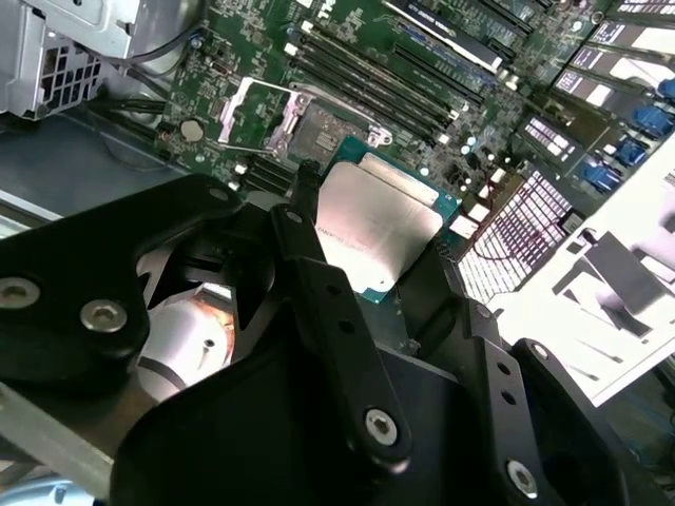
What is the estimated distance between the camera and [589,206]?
26.0cm

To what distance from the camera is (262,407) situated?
65mm

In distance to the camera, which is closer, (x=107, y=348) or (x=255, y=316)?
(x=107, y=348)

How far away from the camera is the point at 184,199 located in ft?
0.317

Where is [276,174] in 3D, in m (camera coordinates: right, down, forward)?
(-0.056, -0.073, 0.402)

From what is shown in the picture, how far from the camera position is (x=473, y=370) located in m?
0.091

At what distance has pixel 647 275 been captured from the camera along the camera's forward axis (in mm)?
333

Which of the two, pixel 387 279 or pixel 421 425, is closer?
pixel 421 425

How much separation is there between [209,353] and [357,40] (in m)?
0.378

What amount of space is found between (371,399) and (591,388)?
0.634m

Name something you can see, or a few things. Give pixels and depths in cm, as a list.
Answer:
- cpu (380,216): 14.0 cm

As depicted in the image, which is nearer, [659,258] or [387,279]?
[387,279]

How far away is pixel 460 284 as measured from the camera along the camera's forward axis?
5.19 inches

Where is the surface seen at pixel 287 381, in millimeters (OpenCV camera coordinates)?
(-8, 22, 72)

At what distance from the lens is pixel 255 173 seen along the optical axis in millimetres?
402

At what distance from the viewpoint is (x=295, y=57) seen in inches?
13.69

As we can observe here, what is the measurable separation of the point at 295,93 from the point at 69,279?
321 millimetres

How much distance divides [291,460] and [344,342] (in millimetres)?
21
